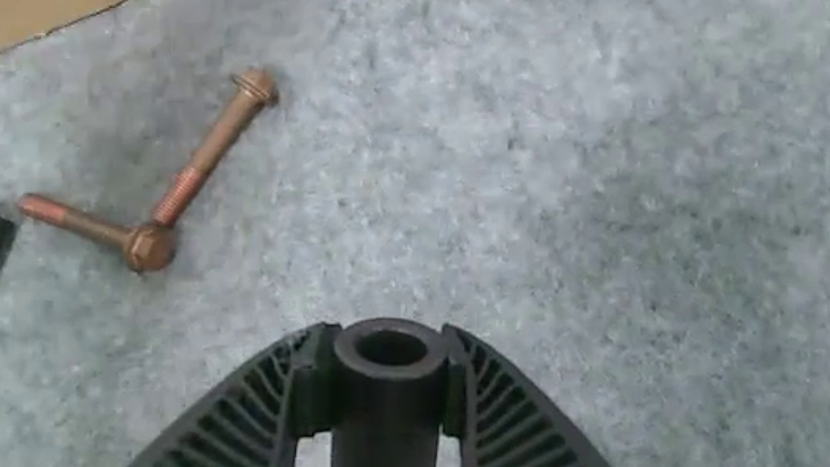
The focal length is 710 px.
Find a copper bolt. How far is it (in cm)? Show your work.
Position in the image: (257, 94)
Edge pixels: (150, 215), (268, 72)
Size in the image = sqrt((268 - 150)**2 + (215 - 72)**2) = 185 px
True size ~ 7.5 cm
Depth = focal length * true size / size in the image = 710 * 7.5 / 185 = 28.8 cm
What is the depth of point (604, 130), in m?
0.275
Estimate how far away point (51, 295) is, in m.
0.296
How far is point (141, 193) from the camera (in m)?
0.301
